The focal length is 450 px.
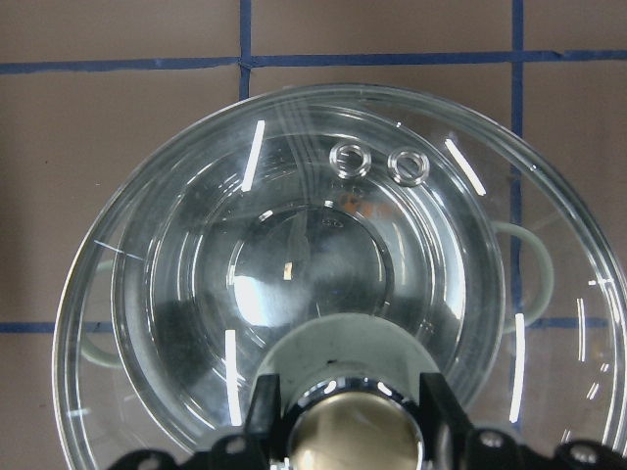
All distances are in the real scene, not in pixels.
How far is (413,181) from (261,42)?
23.7 cm

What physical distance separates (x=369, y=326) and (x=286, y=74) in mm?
296

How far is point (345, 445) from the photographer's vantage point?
135 millimetres

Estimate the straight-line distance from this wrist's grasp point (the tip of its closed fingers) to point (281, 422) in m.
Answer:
0.031

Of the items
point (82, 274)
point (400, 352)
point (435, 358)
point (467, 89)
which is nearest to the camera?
point (400, 352)

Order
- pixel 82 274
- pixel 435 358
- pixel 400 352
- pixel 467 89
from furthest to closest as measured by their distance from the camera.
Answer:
pixel 467 89 > pixel 435 358 > pixel 82 274 > pixel 400 352

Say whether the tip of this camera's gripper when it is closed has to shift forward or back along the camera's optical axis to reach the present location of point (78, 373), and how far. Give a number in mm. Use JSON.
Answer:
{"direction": "forward", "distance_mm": 38}

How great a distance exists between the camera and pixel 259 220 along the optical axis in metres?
0.257

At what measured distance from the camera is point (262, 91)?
40.4cm

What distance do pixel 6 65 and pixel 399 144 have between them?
1.274ft

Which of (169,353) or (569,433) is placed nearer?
(169,353)

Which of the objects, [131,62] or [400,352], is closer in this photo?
[400,352]

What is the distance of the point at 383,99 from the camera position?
20.6 centimetres

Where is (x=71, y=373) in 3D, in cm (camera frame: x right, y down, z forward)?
(-10.8, 6.1, 19.5)

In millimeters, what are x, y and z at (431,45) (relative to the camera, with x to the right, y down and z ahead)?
(99, -165, 399)

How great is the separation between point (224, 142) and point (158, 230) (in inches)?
2.12

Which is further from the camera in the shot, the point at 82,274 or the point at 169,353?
the point at 169,353

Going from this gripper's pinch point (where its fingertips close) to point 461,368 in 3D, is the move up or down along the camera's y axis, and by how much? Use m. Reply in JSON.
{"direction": "down", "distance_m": 0.021}

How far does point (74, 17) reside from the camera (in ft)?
1.329

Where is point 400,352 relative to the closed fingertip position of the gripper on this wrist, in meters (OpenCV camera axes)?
(0.018, -0.017, 0.004)

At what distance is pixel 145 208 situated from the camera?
0.683 ft

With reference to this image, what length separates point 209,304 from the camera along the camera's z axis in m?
0.258

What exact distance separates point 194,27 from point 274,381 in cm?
35.7

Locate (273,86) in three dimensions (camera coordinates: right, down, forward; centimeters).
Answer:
(-4.1, -13.0, 40.4)

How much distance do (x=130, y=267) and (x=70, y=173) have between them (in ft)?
0.810

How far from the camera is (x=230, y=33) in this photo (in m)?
0.403

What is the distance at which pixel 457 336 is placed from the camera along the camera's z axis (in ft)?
0.895
